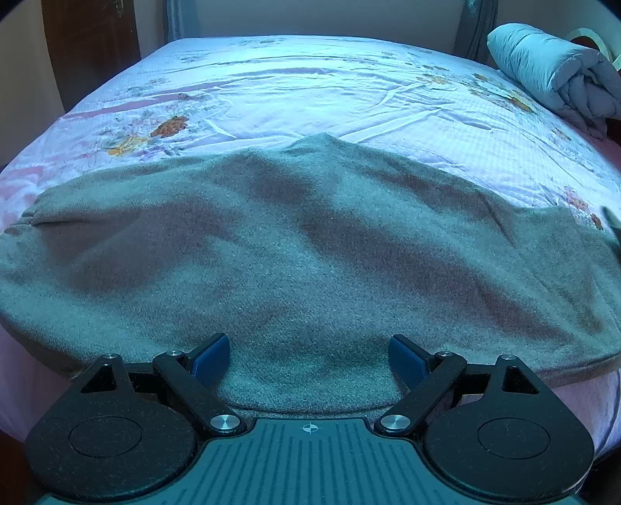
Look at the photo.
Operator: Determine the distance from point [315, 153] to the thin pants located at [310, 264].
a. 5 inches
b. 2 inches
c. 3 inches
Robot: a
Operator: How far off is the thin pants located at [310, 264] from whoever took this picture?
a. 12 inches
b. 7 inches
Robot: b
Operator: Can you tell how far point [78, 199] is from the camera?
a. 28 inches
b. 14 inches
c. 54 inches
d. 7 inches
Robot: d
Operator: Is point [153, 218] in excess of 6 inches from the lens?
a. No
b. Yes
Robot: b
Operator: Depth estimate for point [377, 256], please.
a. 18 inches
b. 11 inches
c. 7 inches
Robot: c
